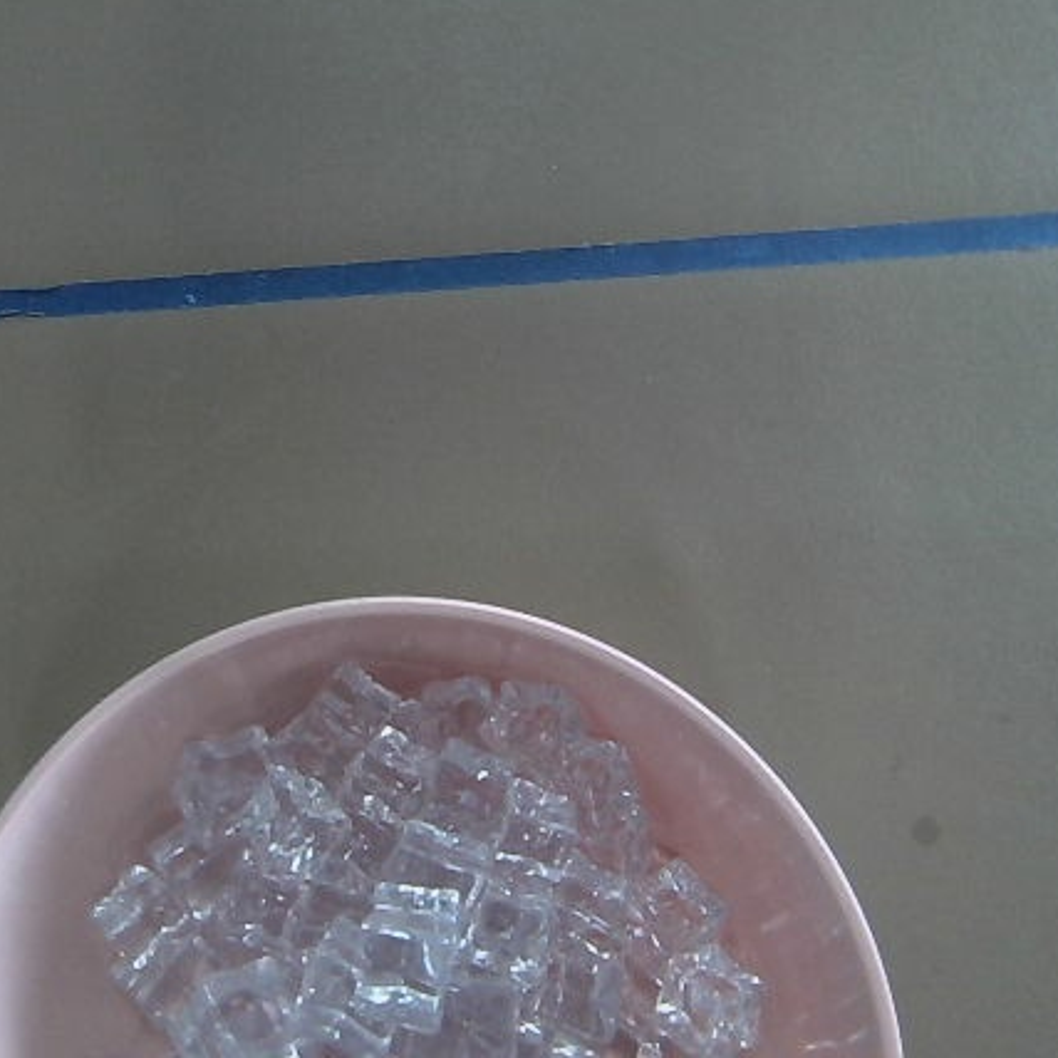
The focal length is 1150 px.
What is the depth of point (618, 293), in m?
0.345
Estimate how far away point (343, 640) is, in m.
0.272
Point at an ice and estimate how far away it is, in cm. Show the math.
Position in the image: (709, 1002)
Edge pixels: (660, 1001), (759, 1001)
Apparent span = 759 - 660 = 99 px
Physical span ≈ 2.4 cm
Distance = focal length × physical span / apparent span = 1150 × 2.4 / 99 = 27.9 cm
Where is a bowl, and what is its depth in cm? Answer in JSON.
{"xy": [21, 989], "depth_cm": 27.3}
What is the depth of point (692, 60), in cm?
34.9
